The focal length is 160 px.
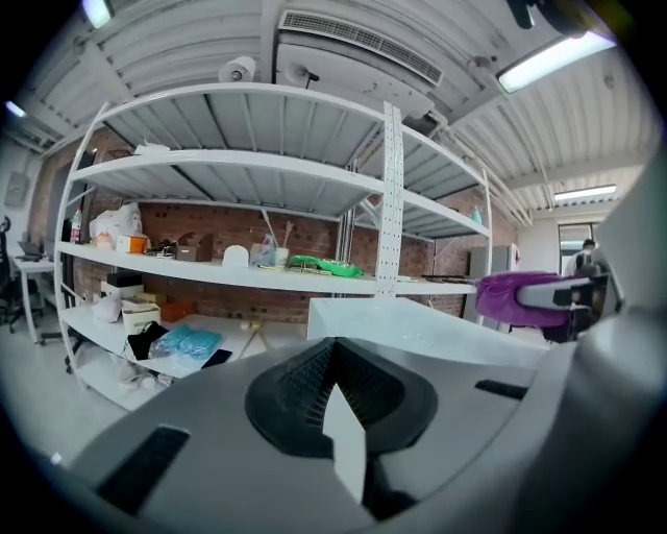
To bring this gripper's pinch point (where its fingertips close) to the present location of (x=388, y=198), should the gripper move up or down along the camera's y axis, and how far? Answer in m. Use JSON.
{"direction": "up", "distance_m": 0.326}

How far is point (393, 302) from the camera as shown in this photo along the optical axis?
421 millimetres

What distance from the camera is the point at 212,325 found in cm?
82.2

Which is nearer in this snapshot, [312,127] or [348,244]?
[312,127]

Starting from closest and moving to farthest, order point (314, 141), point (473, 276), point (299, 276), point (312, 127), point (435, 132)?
1. point (299, 276)
2. point (312, 127)
3. point (314, 141)
4. point (435, 132)
5. point (473, 276)

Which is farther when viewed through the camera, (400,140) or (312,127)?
(312,127)

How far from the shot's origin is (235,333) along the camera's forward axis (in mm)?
811

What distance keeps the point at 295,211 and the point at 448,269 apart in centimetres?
185.6

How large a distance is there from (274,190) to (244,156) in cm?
33.9

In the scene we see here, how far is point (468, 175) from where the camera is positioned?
0.884 m

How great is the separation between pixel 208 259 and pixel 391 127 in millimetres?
1077

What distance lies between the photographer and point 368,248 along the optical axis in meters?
1.344

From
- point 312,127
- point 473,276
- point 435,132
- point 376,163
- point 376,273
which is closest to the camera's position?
point 376,273

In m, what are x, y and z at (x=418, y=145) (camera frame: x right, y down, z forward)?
(0.517, -0.717, 0.757)

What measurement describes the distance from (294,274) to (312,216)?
708mm

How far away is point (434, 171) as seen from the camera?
3.241 ft

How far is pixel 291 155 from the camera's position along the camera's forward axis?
41.75 inches

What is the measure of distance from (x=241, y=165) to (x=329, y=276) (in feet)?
1.764

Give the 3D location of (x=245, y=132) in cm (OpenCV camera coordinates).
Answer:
(-57.5, -85.2, 77.3)

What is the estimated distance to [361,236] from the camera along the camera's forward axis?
1316 millimetres

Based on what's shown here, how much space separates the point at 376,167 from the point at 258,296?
1357 mm

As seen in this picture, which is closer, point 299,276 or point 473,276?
point 299,276

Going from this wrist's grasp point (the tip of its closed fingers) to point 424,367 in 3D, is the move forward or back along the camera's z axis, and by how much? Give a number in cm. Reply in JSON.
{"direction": "back", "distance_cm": 5.3}

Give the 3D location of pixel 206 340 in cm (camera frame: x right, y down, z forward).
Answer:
(-60.9, 37.4, 59.3)

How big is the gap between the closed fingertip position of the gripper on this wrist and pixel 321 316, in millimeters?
177

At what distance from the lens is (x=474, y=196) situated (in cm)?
190.3

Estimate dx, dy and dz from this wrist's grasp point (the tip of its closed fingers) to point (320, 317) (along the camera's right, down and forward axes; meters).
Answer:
(-0.032, 0.047, 0.169)
